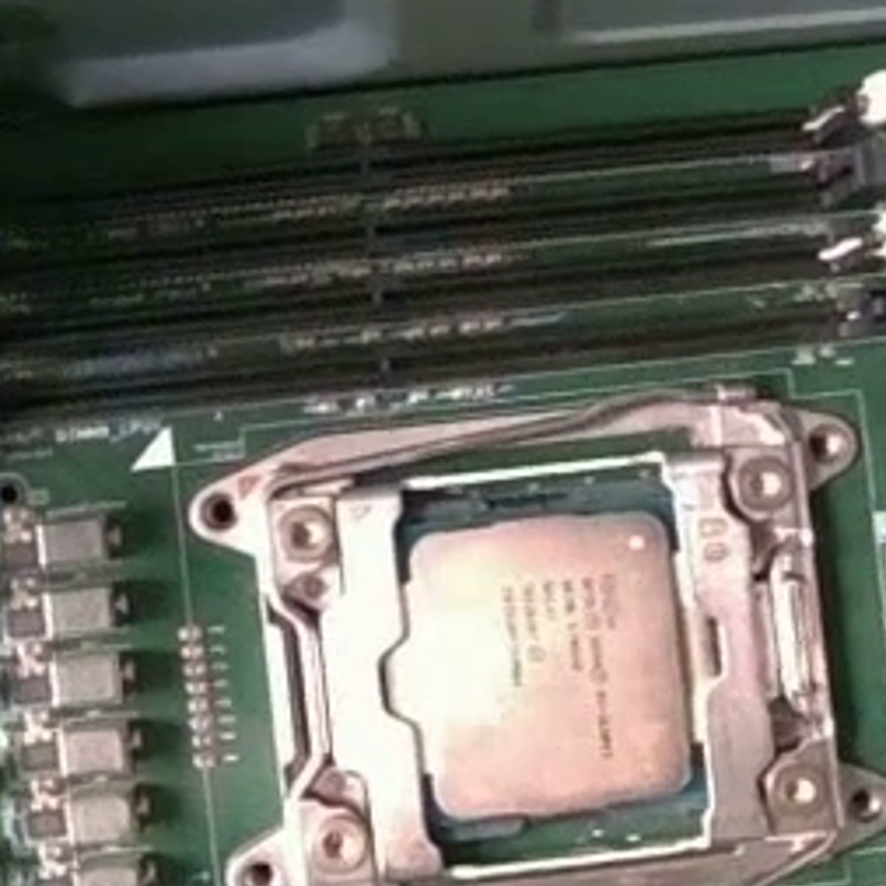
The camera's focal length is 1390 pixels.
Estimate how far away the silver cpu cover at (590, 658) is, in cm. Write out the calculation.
Physical size ≈ 8.3 cm
Edge pixels: (272, 692), (822, 634)
Apparent size = sqrt((822 - 272)^2 + (692 - 634)^2) = 553 px
Depth = focal length * physical size / apparent size = 1390 * 8.3 / 553 = 20.9 cm
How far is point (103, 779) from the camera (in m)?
0.21
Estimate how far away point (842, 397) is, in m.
0.22
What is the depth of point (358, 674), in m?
0.21
